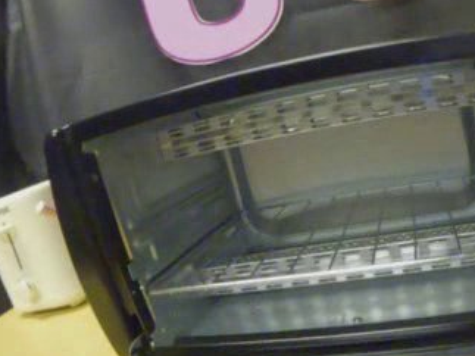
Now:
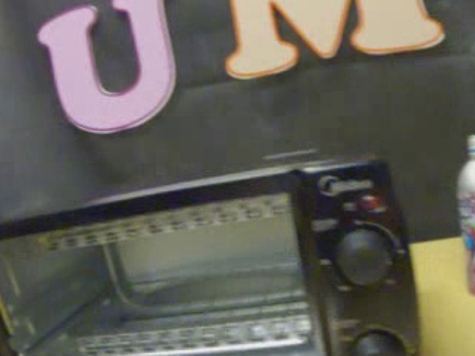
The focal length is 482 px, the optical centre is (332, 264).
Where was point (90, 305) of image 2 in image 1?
[214, 232]
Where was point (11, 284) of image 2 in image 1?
[130, 195]
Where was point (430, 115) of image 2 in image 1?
out of view
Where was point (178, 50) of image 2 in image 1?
out of view
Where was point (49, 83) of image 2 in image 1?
[140, 18]
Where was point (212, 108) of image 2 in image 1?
[327, 33]
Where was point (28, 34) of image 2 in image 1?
out of view
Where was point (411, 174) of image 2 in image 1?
out of view
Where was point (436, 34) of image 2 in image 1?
out of view
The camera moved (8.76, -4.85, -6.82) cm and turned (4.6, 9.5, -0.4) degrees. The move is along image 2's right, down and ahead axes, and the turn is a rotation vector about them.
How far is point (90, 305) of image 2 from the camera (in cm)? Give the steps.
In image 1: (214, 232)
Lens distortion: too large to triangulate
Estimated depth: about 44.5 cm
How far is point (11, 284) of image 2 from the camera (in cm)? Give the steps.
In image 1: (130, 195)
Lens distortion: too large to triangulate
Estimated depth: about 33.1 cm
